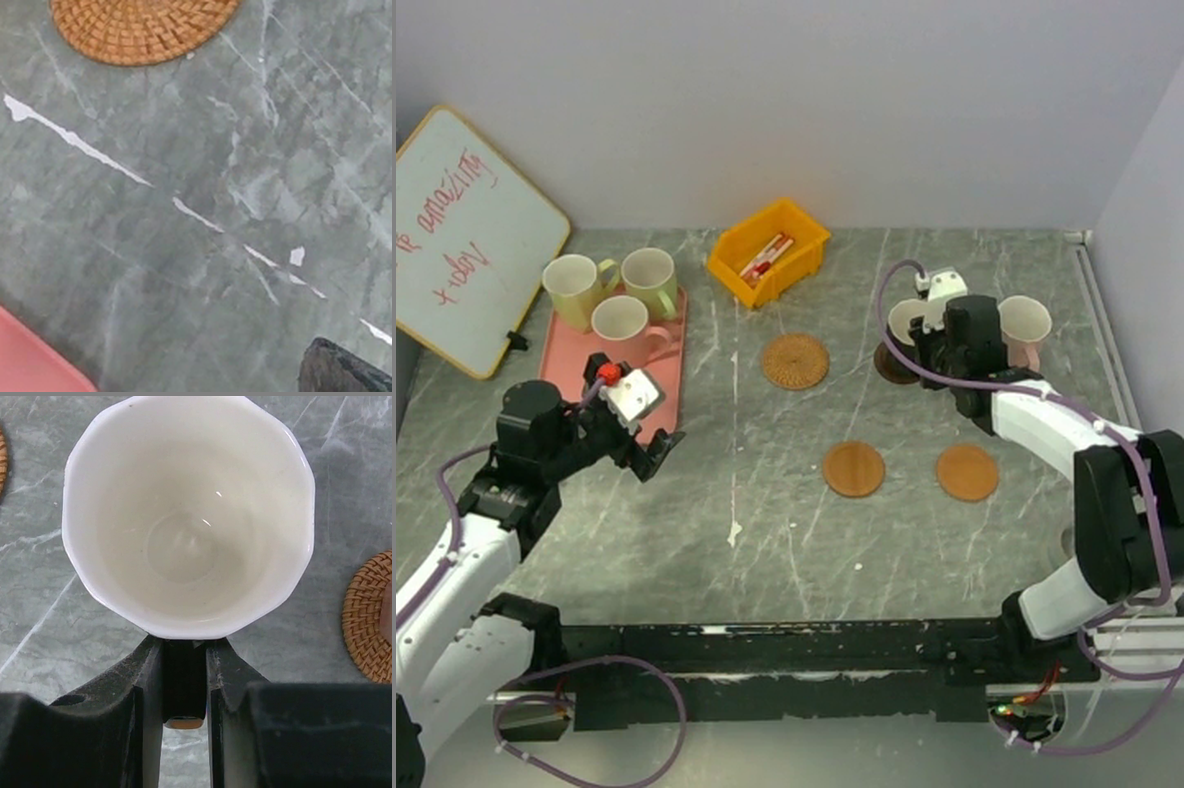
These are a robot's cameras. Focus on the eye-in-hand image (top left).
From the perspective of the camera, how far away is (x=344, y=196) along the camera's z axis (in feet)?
1.06

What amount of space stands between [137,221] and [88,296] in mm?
42

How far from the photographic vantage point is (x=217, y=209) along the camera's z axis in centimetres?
33.1

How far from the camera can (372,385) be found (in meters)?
0.11

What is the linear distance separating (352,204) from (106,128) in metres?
0.12

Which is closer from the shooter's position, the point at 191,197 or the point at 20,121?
the point at 191,197

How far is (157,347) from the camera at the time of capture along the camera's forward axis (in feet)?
1.00

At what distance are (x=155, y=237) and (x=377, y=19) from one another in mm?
151

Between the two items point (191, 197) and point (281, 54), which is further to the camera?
point (281, 54)

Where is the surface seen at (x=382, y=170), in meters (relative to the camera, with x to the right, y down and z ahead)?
(0.080, -0.010, 0.328)

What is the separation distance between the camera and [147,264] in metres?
0.32

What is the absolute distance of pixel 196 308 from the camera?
310mm

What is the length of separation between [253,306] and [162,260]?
4.6 centimetres

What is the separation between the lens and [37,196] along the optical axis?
1.144 feet

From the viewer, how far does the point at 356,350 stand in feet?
0.96

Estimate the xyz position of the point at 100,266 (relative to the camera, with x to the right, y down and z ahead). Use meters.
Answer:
(-0.044, 0.032, 0.326)

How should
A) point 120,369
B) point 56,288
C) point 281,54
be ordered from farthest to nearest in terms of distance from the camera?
point 281,54 > point 56,288 > point 120,369

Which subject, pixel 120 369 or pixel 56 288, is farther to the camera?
pixel 56 288

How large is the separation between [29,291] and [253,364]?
10.7cm

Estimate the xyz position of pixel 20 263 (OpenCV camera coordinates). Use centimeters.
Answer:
(-8.2, 3.1, 33.3)

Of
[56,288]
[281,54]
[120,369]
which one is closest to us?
[120,369]

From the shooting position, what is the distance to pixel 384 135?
1.103 feet

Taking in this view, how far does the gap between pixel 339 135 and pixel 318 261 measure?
2.45 inches
